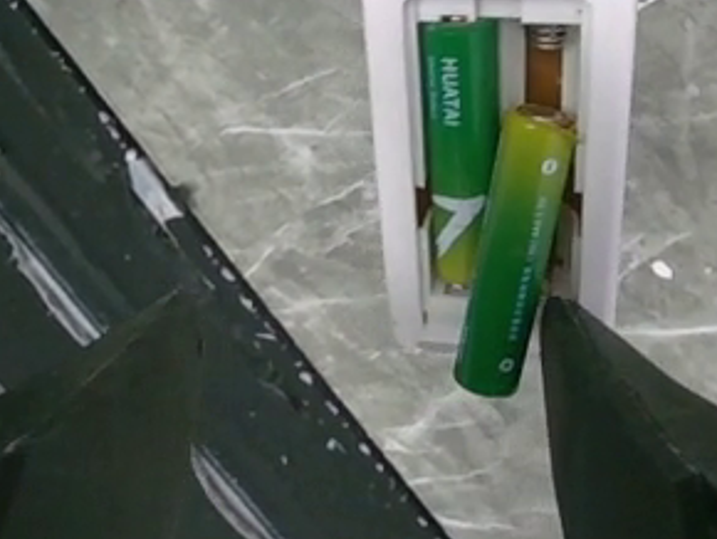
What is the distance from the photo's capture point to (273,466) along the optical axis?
408 millimetres

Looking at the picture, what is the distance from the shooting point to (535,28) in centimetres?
12.4

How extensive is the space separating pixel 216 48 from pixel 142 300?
10.8cm

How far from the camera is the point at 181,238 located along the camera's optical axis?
36.7 centimetres

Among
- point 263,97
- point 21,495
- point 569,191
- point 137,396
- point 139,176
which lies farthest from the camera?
point 139,176

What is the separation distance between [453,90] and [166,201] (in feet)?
0.812

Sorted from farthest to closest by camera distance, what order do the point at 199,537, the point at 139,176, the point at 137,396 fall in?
the point at 199,537 → the point at 139,176 → the point at 137,396

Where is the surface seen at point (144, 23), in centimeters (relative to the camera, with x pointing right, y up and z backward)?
(-7.3, 8.5, -33.2)

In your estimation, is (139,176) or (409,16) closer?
(409,16)

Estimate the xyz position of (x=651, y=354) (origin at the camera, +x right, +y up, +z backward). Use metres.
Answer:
(0.106, -0.031, -0.352)

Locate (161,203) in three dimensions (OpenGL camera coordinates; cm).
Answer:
(-7.2, 2.5, -36.3)

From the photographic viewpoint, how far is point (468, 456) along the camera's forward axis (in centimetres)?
38.9

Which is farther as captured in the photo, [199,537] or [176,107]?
[199,537]

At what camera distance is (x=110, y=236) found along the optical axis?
373 millimetres

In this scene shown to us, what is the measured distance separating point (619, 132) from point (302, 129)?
0.220m

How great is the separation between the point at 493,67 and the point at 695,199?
0.216 m

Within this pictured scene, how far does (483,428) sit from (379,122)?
0.265 meters

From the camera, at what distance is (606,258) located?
13.9 centimetres

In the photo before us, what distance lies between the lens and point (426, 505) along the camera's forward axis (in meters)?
0.405

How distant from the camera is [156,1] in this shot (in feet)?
1.073

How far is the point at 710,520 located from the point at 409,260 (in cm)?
8.2

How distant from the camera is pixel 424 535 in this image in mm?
411

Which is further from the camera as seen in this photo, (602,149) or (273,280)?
(273,280)
